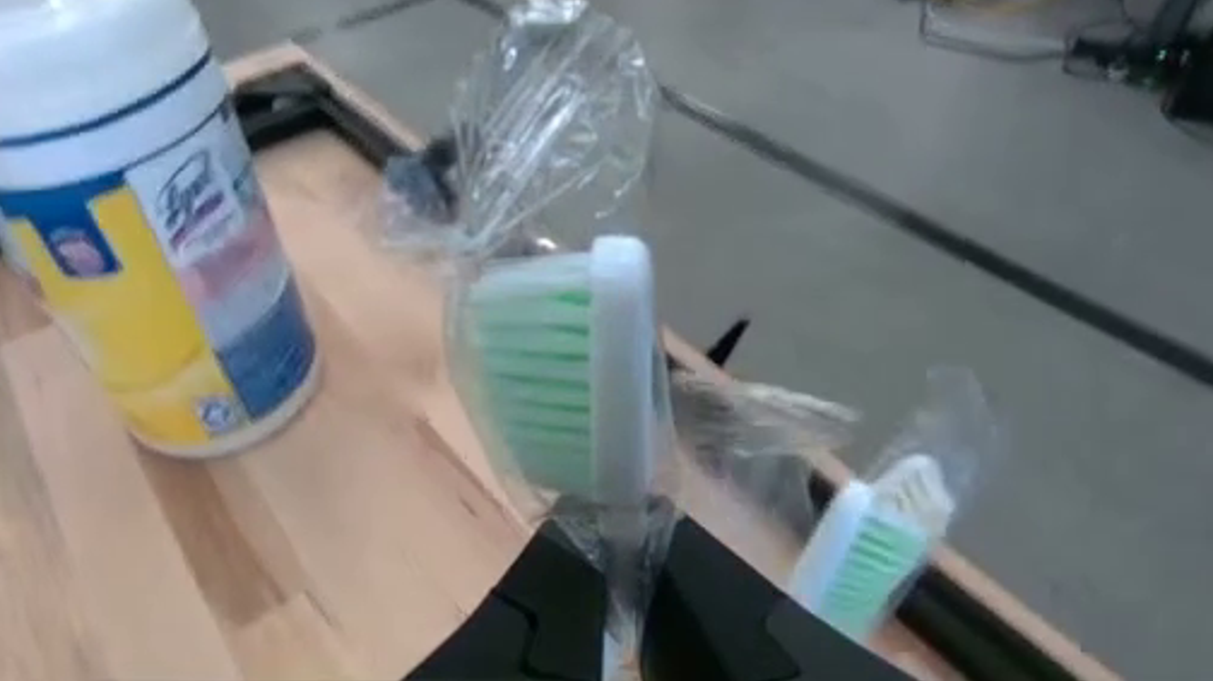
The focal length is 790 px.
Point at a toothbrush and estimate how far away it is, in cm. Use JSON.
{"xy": [882, 528], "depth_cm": 12.7}
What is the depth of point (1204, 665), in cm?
113.9
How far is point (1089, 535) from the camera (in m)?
1.30
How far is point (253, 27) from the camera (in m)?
2.96
